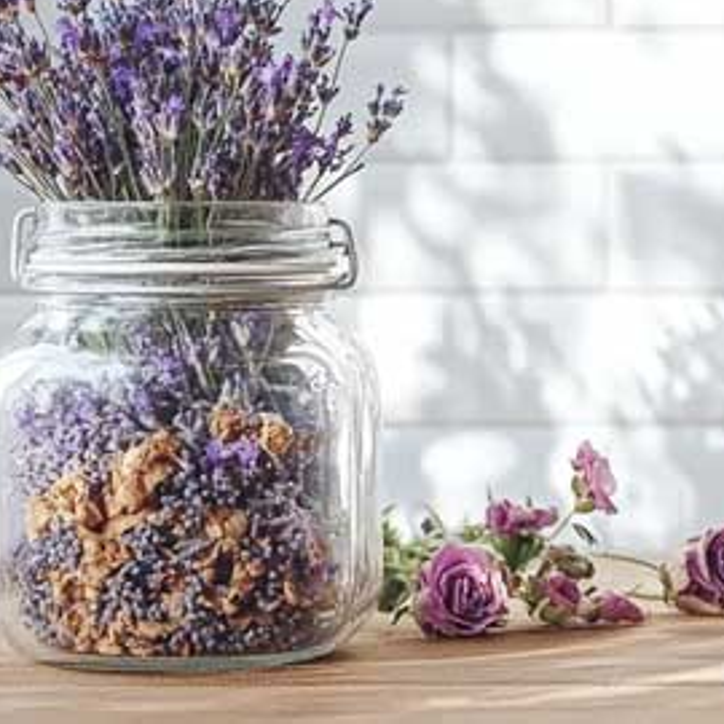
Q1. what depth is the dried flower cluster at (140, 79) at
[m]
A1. Around 1.177 m.

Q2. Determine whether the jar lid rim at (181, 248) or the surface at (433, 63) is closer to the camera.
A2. The jar lid rim at (181, 248).

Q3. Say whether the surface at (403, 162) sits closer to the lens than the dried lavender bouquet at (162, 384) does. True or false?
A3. False.

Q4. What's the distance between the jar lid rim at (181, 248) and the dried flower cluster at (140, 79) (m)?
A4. Around 0.062 m.

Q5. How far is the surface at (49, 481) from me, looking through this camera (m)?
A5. Around 1.174 m.

